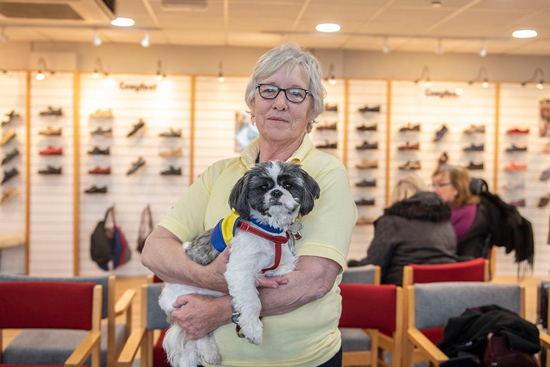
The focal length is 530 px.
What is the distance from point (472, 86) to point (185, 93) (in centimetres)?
417

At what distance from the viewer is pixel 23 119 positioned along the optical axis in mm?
7251

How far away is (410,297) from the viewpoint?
3.02m

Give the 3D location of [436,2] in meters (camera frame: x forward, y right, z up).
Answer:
(4.96, 1.52, 1.71)

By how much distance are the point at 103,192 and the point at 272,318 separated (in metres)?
6.26

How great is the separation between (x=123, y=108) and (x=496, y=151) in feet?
17.7

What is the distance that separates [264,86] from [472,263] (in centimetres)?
256

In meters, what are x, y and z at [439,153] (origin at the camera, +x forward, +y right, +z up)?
(7.70, 2.39, 0.43)

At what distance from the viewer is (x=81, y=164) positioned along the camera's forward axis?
24.1 feet

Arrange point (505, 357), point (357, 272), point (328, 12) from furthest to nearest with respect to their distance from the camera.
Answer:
point (328, 12) > point (357, 272) > point (505, 357)

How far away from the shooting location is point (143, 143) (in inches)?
292

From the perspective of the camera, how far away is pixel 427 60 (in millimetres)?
7773

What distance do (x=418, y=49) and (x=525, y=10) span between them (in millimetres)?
2352

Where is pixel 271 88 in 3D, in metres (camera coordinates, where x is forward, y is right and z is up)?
(1.57, -0.01, 0.28)

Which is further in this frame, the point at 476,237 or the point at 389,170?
the point at 389,170

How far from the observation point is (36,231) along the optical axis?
7.28 metres

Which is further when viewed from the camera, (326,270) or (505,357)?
(505,357)

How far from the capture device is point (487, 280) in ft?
12.1

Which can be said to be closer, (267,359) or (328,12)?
(267,359)

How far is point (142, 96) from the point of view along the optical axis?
24.2ft

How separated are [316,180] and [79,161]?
640 centimetres

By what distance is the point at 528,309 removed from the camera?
19.5ft

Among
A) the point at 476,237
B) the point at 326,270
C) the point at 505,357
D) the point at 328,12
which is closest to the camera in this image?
the point at 326,270
